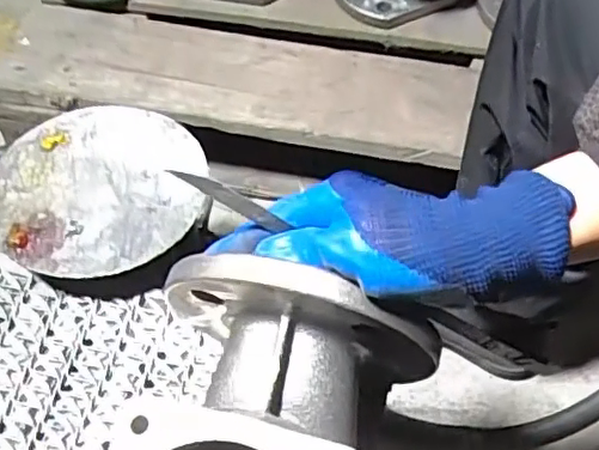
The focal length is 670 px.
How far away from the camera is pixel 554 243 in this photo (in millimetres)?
298

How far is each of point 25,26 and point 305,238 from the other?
0.585 meters

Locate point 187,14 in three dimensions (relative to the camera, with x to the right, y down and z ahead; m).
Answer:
(-0.134, -0.251, 0.801)

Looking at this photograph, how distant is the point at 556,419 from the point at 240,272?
471mm

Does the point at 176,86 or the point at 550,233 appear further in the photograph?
the point at 176,86

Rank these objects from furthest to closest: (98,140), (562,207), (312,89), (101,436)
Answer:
(312,89) > (98,140) > (101,436) > (562,207)

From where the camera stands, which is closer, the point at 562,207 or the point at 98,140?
the point at 562,207

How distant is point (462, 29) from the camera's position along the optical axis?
2.661ft

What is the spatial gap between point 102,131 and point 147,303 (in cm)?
15.3

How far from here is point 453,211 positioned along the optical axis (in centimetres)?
31.2

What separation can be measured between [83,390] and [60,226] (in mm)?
121

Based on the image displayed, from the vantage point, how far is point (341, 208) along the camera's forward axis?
31.8 centimetres

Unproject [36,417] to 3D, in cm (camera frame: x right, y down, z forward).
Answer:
(-18.2, 13.3, 46.9)

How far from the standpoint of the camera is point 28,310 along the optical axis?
0.513 metres

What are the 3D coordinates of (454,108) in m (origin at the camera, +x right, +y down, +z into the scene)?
(0.174, -0.131, 0.740)

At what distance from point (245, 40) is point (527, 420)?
526mm

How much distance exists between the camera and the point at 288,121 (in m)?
0.718

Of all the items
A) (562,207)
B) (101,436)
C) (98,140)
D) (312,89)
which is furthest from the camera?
(312,89)

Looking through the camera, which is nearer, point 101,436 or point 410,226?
point 410,226

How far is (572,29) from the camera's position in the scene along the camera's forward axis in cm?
35.9

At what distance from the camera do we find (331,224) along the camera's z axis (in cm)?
32.2

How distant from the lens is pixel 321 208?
0.331m

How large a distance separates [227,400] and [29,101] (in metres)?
0.498
